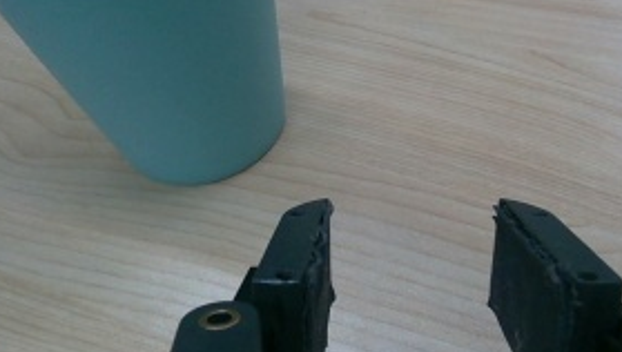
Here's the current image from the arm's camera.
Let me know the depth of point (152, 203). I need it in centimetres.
19.6

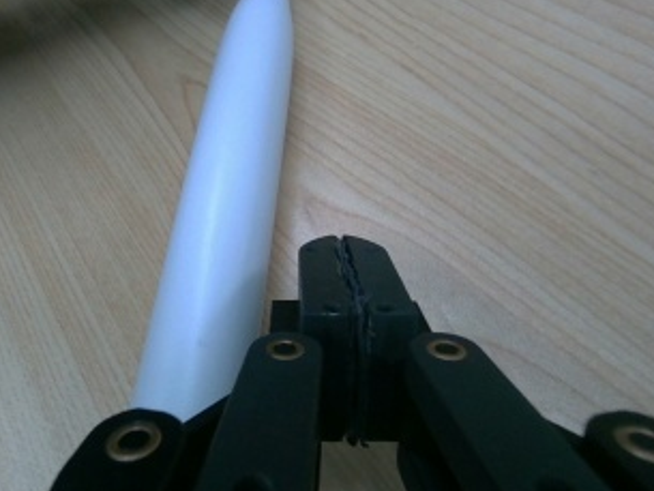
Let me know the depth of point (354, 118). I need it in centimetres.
14.6

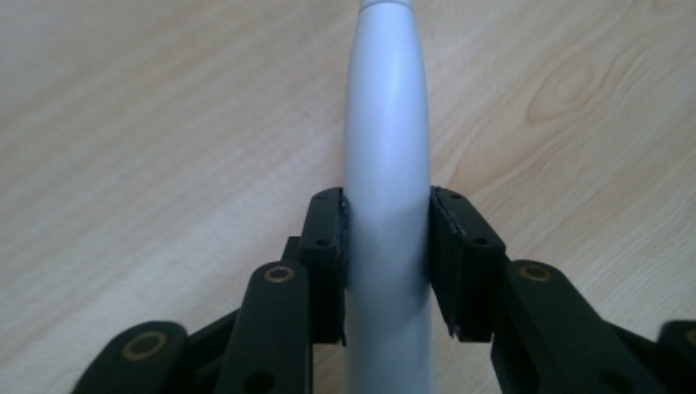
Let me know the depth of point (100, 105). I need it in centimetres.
14.3

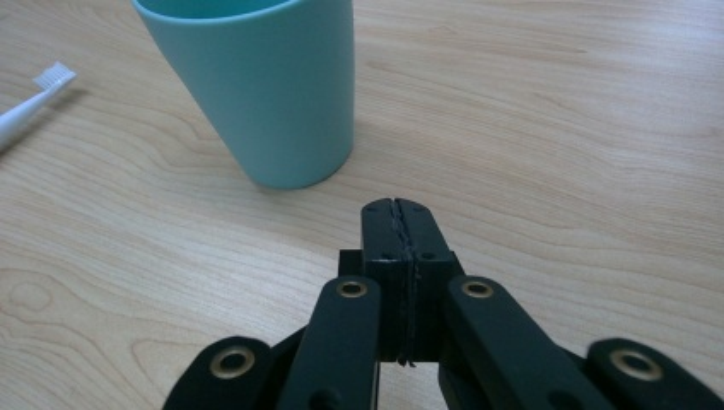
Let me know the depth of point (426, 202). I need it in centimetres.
19.4

